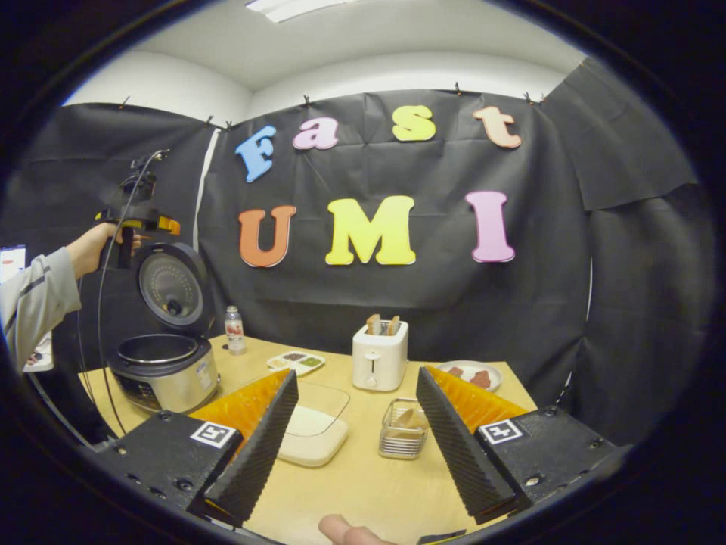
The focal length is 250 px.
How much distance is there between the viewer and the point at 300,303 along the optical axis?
95.1 centimetres

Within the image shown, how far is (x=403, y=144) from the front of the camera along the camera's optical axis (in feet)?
3.011

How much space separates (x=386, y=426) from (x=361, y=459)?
3.79 inches

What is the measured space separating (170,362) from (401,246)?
82.0cm

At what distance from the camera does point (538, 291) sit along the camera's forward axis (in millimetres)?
722

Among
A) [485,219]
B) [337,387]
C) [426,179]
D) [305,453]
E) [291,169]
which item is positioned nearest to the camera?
[305,453]

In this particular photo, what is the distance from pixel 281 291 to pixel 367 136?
88.4 cm

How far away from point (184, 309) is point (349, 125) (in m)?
1.104

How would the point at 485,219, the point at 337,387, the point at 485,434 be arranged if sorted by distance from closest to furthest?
1. the point at 485,434
2. the point at 337,387
3. the point at 485,219

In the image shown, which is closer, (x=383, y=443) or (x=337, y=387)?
(x=383, y=443)

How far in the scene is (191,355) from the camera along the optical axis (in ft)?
1.234

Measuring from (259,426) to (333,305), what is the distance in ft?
2.798

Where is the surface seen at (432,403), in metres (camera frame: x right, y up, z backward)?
(0.040, -0.082, -0.113)

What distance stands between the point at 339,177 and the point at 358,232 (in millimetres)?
299

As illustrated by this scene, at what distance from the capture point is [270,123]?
1.051m

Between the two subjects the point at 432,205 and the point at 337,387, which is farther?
the point at 432,205

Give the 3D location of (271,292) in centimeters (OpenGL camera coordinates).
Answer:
(-39.1, -9.7, -98.0)

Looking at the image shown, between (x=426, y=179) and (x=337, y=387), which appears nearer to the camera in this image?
(x=337, y=387)

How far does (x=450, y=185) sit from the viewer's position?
85.8 cm

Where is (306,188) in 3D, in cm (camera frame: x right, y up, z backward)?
(-24.5, 42.3, -98.5)

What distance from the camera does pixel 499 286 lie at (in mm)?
768

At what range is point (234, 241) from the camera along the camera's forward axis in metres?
1.038

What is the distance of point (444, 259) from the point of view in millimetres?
831
